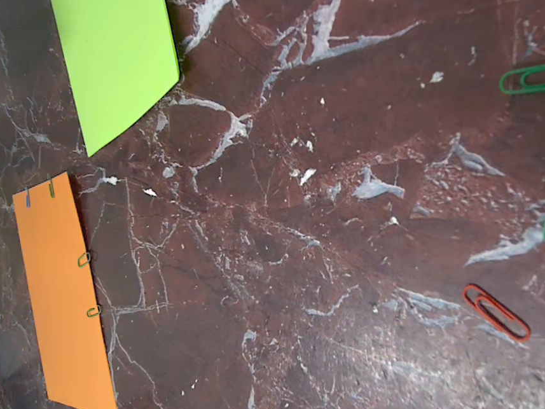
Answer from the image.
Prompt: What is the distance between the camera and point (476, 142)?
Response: 6.3 in

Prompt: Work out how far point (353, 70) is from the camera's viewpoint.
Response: 7.6 in

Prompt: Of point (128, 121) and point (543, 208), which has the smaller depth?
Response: point (543, 208)

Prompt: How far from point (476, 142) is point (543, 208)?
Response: 1.3 in

